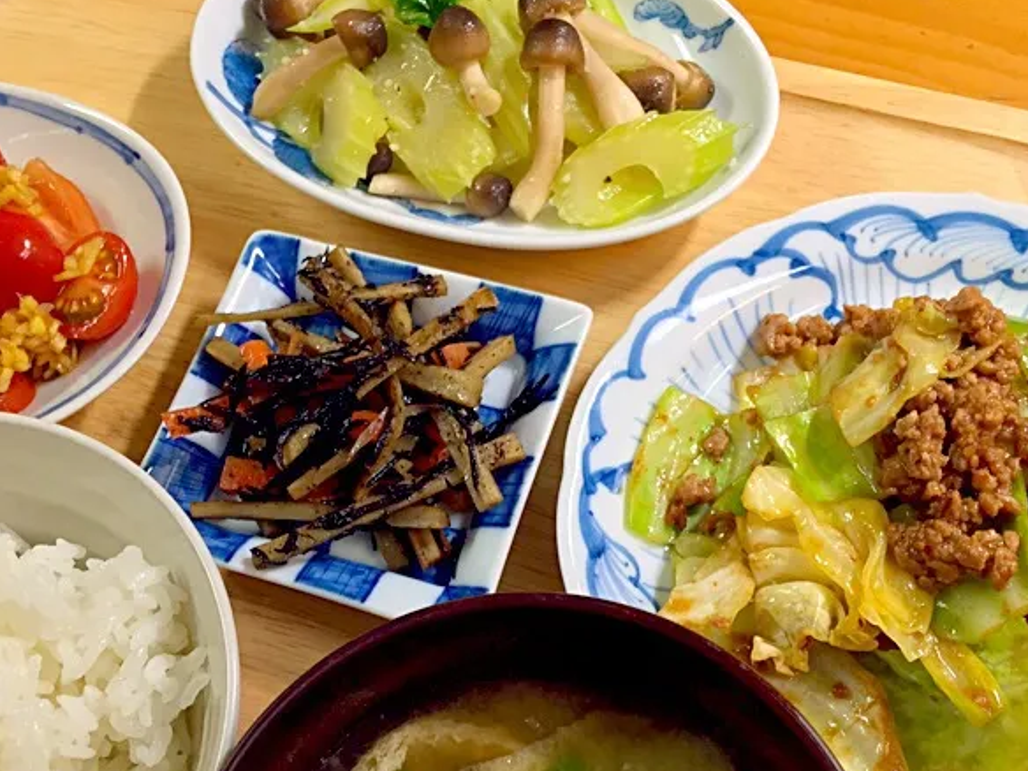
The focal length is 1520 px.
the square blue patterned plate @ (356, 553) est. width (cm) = 9.6
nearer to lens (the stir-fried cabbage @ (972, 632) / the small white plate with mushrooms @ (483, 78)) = stir-fried cabbage
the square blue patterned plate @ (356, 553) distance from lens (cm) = 38.6
